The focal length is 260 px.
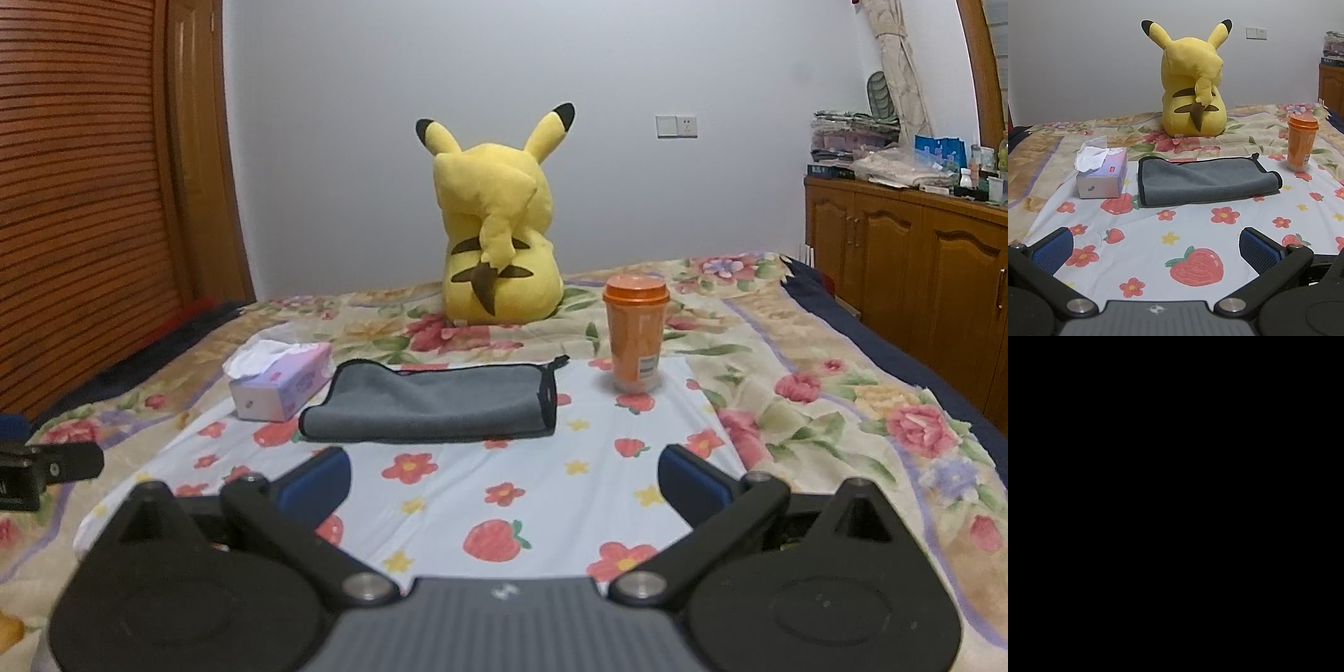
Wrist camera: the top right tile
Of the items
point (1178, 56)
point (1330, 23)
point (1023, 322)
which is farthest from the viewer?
point (1330, 23)

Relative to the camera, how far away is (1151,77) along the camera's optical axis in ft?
5.717

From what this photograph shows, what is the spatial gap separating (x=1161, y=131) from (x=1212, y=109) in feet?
0.731

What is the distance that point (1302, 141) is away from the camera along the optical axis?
0.569 meters

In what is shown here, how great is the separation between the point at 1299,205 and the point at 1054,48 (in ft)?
5.976

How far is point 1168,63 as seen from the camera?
0.806m

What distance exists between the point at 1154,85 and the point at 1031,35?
1017 millimetres

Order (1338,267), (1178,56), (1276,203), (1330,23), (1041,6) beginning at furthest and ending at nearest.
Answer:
(1330,23)
(1041,6)
(1178,56)
(1276,203)
(1338,267)

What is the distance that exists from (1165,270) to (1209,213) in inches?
6.17

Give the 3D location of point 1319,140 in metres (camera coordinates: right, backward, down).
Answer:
(0.531, -0.843, -0.102)

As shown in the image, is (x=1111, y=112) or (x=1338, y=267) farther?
(x=1111, y=112)

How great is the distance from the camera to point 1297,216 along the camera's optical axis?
44.3 centimetres

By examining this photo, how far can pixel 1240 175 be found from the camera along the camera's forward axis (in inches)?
22.68

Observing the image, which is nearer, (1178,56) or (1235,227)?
(1235,227)

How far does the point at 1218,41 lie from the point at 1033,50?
142.0 centimetres

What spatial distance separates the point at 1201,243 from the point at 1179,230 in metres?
0.049

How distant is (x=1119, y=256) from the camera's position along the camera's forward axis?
36.7 centimetres

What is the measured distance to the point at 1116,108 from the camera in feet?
5.934

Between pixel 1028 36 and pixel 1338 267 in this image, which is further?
pixel 1028 36

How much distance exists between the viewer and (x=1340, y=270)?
2.84 inches

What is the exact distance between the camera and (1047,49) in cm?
156.1

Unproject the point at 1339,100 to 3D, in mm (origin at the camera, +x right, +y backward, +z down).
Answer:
(1237, -1612, -502)

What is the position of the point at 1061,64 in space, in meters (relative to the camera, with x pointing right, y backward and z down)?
(-0.811, -1.624, -0.748)
